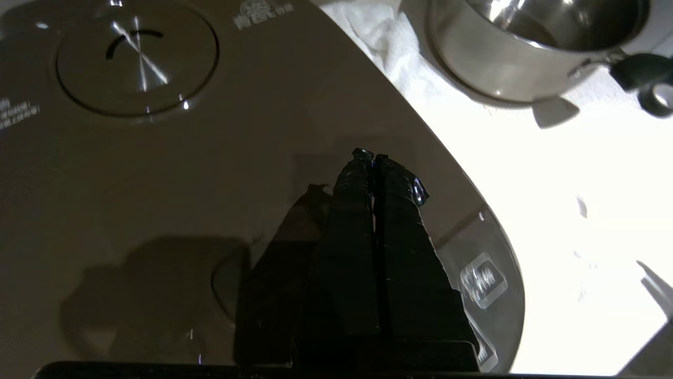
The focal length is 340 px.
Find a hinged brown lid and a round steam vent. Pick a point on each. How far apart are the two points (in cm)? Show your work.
Hinged brown lid: pixel (221, 173), depth ~ 18.0 cm
Round steam vent: pixel (136, 58), depth ~ 20.1 cm
Gap across the image ~ 9.0 cm
Depth gap = 20.1 - 18.0 = 2.1 cm
Distance = sqrt(gap across the image**2 + depth gap**2) = sqrt(9.0**2 + 2.1**2) = 9.2 cm
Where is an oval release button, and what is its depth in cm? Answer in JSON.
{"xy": [231, 282], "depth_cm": 16.1}
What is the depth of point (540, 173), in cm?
45.5
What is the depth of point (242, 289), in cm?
15.9
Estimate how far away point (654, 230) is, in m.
0.445
